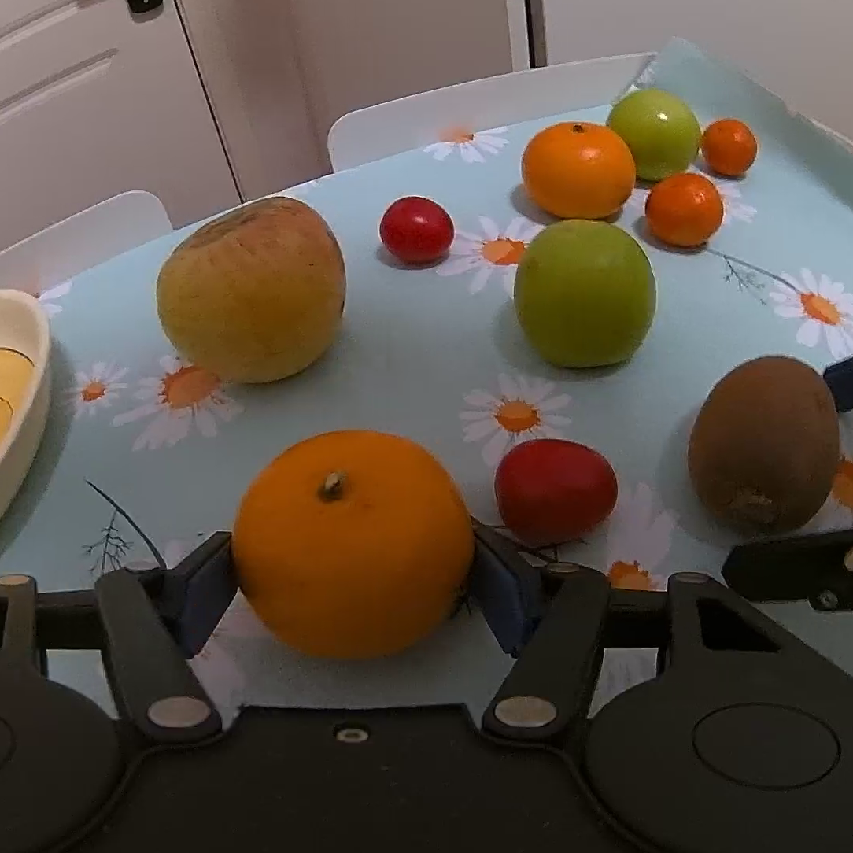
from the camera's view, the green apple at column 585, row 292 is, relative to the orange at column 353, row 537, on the right.
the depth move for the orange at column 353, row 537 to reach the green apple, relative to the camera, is farther
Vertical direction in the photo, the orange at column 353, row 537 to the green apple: up.
